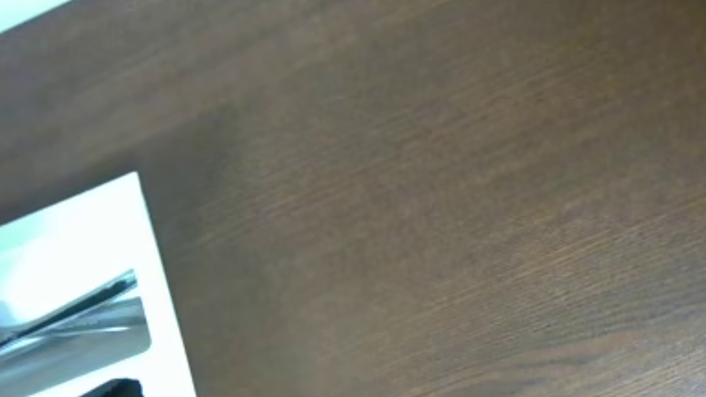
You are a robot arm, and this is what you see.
The surface at (655, 10) has a depth from the camera of 40 centimeters.
The camera is separated from the surface at (564, 48) by 41 centimeters.
Relative to the camera, the surface at (622, 46) sits at a depth of 40 centimeters.
The camera's distance to the surface at (127, 385) comes out to 10 centimeters.
